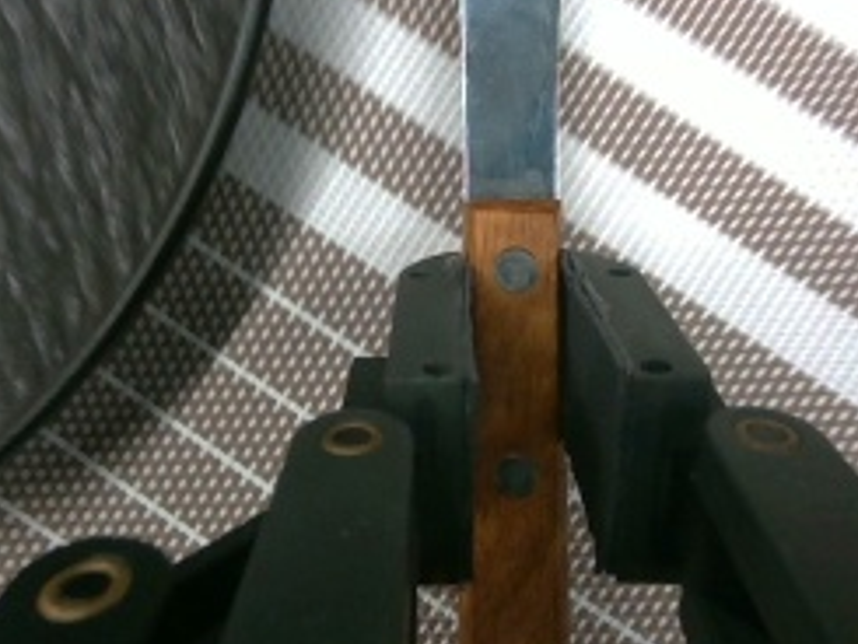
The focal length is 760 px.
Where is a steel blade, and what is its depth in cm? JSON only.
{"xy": [513, 19], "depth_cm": 9.9}
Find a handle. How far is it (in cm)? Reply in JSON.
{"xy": [516, 421], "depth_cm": 9.4}
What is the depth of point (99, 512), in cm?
12.8
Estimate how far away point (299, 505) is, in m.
0.059
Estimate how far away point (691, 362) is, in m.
0.076
